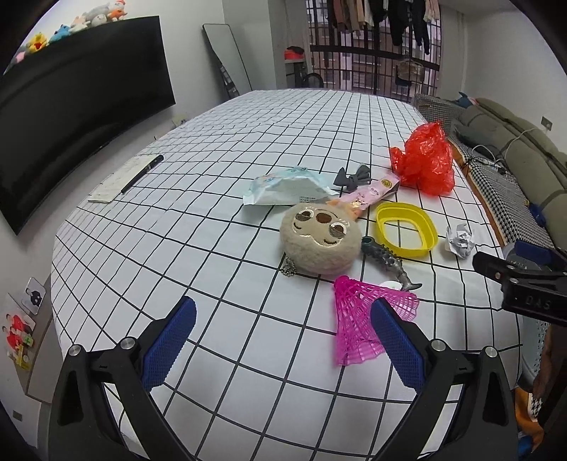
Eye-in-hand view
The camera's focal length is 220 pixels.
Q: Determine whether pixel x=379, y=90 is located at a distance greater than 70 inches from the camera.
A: Yes.
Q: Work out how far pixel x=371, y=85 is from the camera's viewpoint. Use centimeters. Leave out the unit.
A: 287.6
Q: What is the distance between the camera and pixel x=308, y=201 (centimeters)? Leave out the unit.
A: 26.3
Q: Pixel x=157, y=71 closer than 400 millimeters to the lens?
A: No.
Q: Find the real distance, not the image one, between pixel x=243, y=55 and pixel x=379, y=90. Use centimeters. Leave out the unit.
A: 246.6
